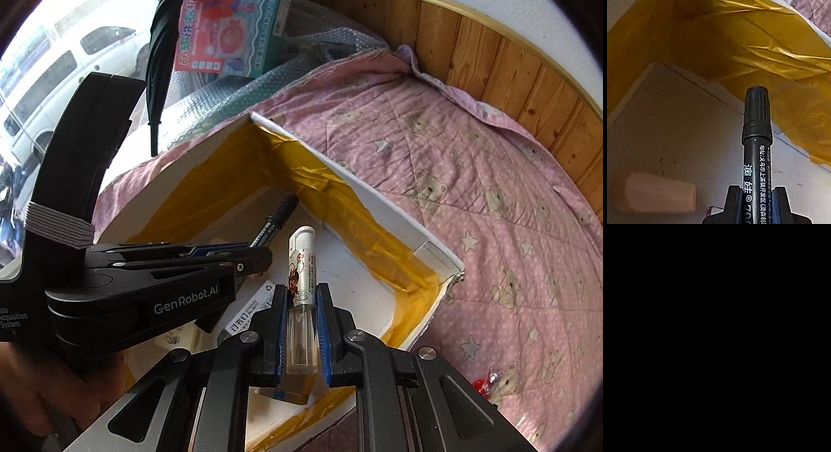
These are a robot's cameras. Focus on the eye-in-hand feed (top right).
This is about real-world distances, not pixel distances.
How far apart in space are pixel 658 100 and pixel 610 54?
0.09 metres

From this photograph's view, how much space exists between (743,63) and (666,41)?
0.198 ft

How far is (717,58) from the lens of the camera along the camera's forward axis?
178mm

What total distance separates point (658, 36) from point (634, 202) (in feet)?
0.35

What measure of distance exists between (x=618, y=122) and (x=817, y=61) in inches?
5.89

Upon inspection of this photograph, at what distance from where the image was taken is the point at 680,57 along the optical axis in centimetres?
19.9

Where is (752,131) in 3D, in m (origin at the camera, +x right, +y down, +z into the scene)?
(0.017, 0.010, 0.130)

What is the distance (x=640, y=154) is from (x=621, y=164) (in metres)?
0.02

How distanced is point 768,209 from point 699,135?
0.364 feet

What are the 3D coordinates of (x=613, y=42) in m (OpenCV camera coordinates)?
(-0.053, -0.034, 0.119)

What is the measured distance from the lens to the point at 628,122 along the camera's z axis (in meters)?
0.20

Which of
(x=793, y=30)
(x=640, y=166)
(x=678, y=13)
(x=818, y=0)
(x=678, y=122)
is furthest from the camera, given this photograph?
(x=818, y=0)

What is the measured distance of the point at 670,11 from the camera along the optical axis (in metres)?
0.15

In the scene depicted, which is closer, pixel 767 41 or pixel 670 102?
pixel 767 41

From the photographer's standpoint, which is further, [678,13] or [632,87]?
[632,87]

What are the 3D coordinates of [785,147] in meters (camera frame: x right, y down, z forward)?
(0.061, 0.032, 0.232)

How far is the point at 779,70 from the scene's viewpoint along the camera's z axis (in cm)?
15.9

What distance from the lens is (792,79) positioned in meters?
0.16

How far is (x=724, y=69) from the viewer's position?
0.18m

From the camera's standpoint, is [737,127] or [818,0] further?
[818,0]

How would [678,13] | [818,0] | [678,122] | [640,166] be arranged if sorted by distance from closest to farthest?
[678,13], [640,166], [678,122], [818,0]

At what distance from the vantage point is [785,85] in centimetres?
16.8

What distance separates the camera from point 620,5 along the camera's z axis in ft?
0.33
